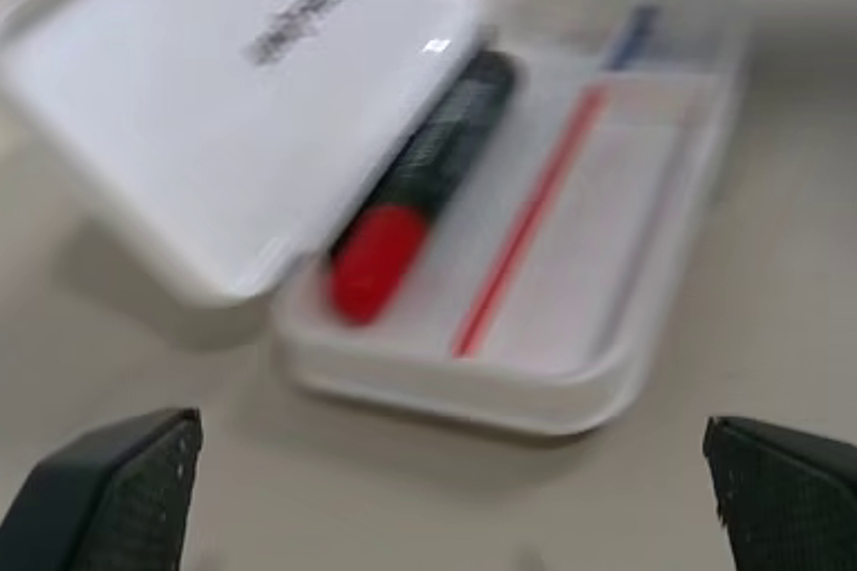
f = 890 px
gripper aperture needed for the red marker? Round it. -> about 2cm
